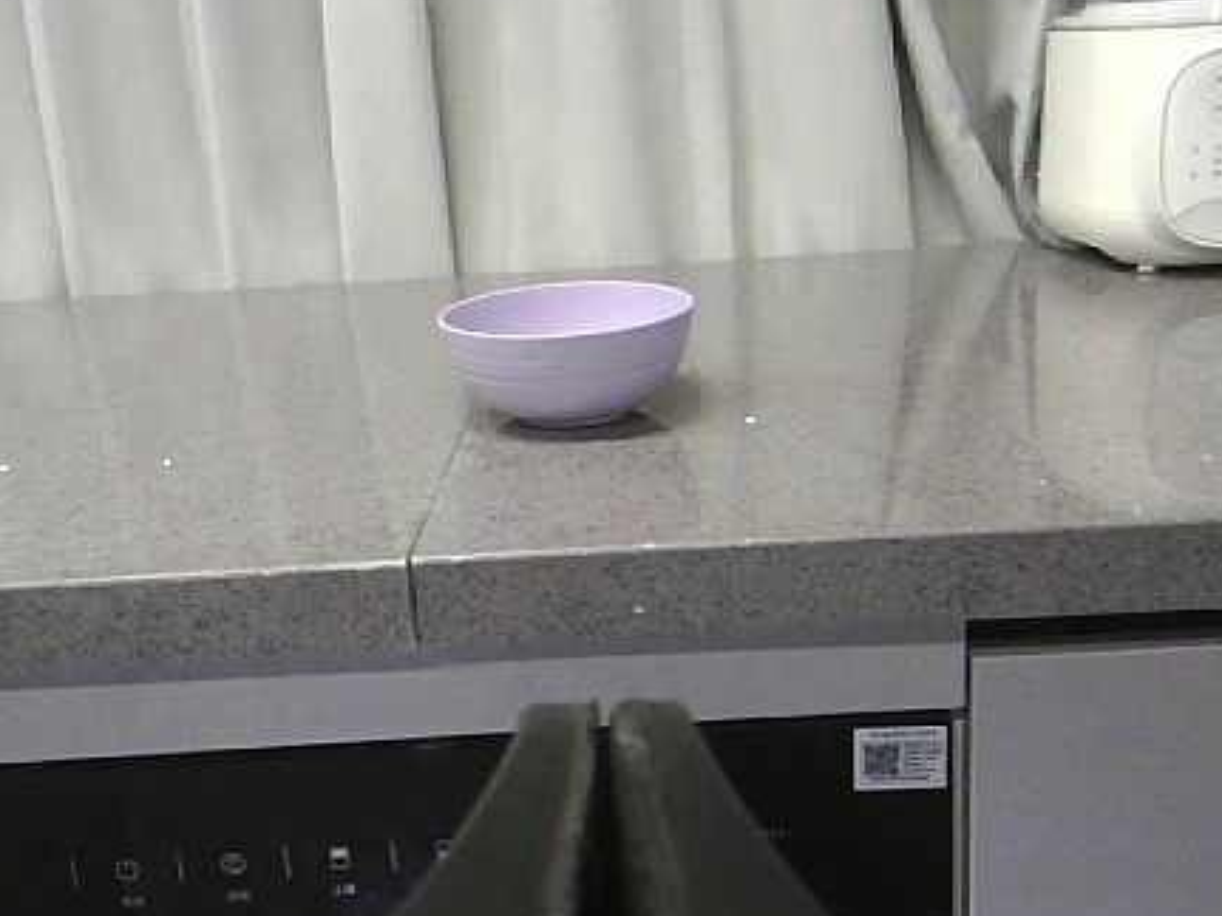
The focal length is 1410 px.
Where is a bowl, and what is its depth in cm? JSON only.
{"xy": [562, 355], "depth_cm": 67.9}
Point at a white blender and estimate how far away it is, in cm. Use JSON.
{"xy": [1212, 131], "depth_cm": 92.6}
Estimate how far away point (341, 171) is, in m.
1.16
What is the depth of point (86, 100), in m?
1.15
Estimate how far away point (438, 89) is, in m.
1.15
